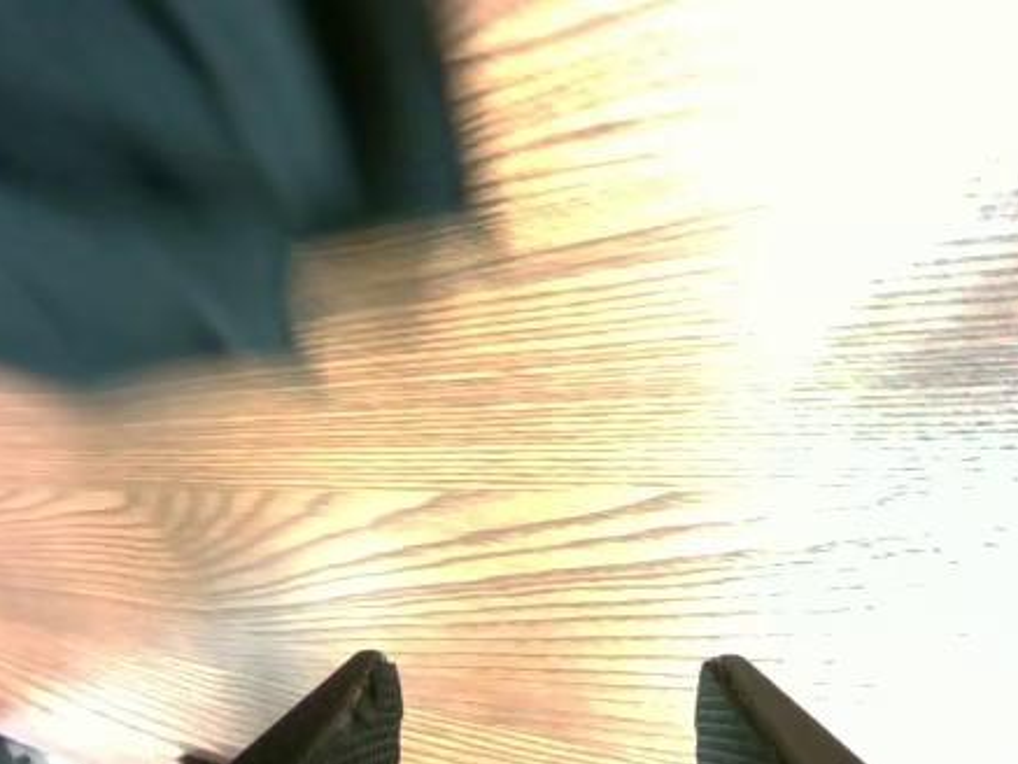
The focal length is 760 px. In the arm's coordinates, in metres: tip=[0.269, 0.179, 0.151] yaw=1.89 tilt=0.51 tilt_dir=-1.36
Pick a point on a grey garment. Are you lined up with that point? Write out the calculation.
Grey garment: pixel (82, 154)
Where the gripper would land: (809, 359)
Offset right in the picture ~ -0.326 m
Offset up in the picture ~ 0.052 m
Picture right, in the arm's axes = (cos(yaw), sin(yaw)) = (cos(1.89), sin(1.89)) = (-0.314, 0.949)
Picture up, in the arm's axes = (-sin(yaw), cos(yaw)) = (-0.949, -0.314)
Move = offset right * picture right + offset up * picture up = -0.326 * (-0.314, 0.949) + 0.052 * (-0.949, -0.314) = (0.053, -0.326) m
Target = tip + move = (0.269, 0.179) + (0.053, -0.326) = (0.322, -0.147) m
Distance to move = sqrt(0.053**2 + (-0.326)**2) = 0.330 m
Lined up (within 0.02 m)? 0.330 >= 0.02, so no
